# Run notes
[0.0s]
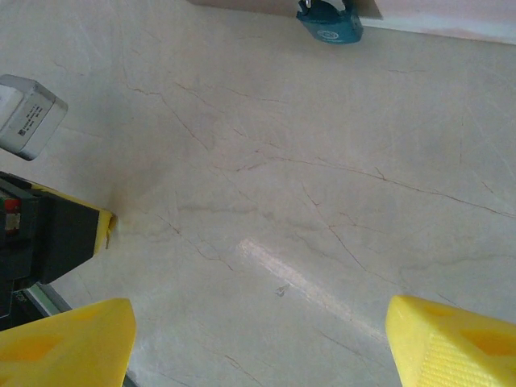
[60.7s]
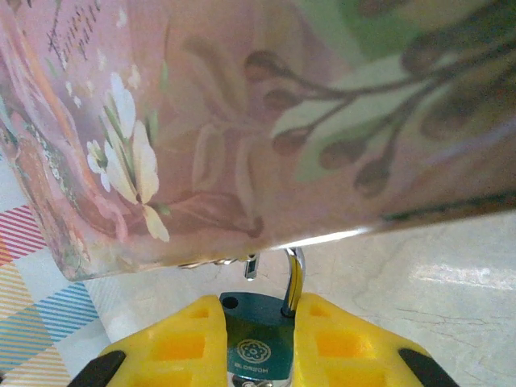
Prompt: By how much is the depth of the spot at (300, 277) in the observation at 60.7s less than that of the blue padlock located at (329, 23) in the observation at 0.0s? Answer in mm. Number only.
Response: 51

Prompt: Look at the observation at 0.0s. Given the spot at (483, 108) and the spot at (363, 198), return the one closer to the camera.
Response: spot at (483, 108)

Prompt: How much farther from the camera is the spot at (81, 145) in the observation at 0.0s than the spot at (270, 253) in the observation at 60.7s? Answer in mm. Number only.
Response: 103

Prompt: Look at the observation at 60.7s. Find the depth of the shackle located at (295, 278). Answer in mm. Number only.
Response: 82

